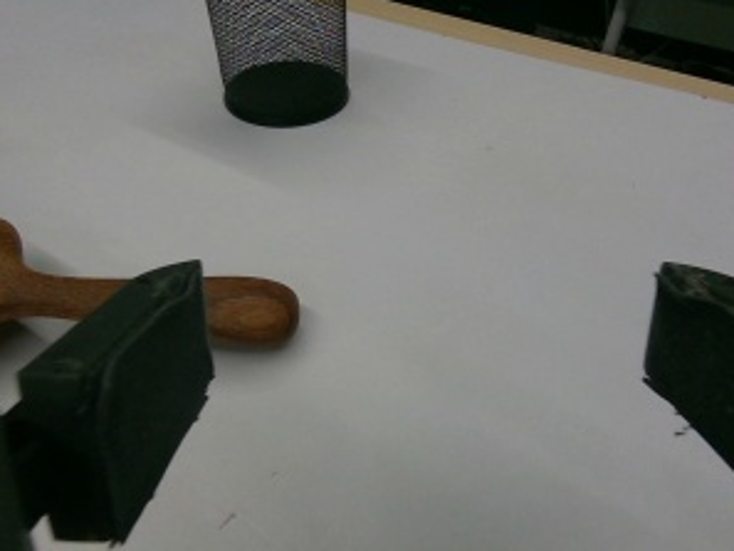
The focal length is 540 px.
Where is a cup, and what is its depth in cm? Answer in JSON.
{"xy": [278, 6], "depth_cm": 28.2}
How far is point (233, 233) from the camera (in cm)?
25.9
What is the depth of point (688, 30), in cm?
143.7
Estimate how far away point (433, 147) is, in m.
0.32
